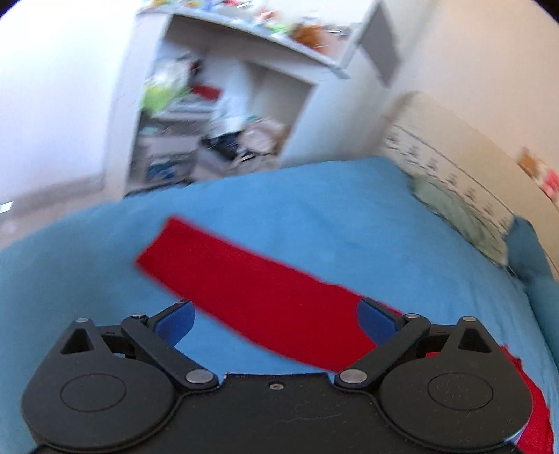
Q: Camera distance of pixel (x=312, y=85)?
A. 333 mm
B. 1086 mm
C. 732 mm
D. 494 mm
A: C.
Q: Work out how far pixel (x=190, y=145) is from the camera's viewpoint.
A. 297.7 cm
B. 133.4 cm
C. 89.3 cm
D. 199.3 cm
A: C.
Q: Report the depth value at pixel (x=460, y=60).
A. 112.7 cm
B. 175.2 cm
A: A.
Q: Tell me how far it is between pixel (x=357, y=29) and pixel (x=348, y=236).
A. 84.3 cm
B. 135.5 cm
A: A.
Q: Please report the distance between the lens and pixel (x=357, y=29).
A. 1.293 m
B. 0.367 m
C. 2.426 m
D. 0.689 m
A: D.
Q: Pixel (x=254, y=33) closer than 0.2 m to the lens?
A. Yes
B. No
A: B.
